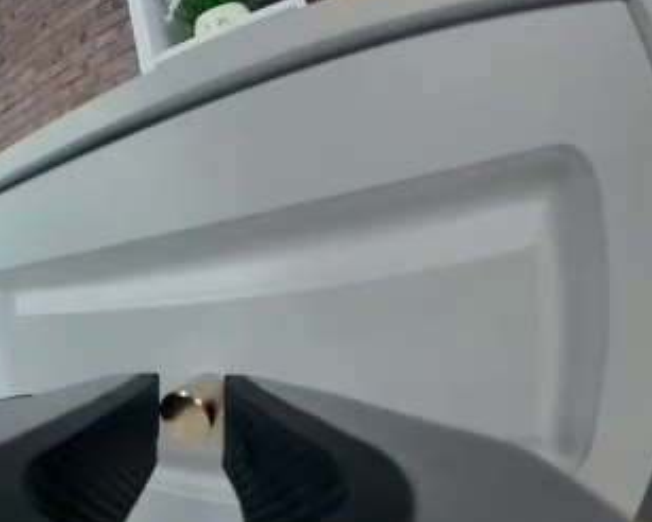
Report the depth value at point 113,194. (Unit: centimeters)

10 centimeters

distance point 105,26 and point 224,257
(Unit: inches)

43 inches

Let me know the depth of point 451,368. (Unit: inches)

4 inches

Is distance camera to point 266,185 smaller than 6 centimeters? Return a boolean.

False

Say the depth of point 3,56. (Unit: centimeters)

66 centimeters

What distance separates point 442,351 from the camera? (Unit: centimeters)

11 centimeters

